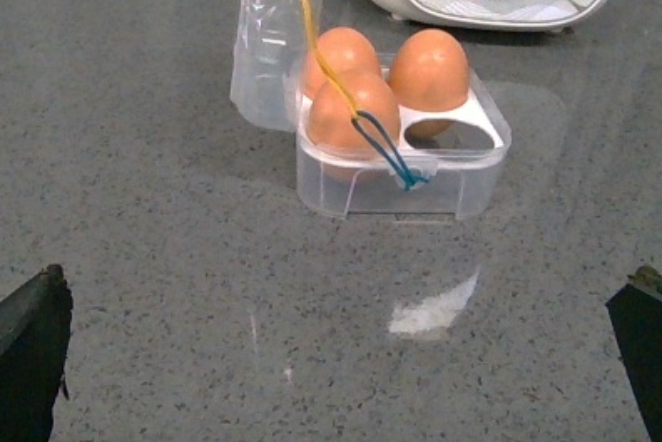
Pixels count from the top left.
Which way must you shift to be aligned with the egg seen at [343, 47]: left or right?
From what I can see, right.
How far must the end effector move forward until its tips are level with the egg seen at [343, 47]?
Looks like 0.235 metres.
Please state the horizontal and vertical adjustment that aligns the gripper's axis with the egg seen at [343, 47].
Shift 0.022 metres right and 0.052 metres down.
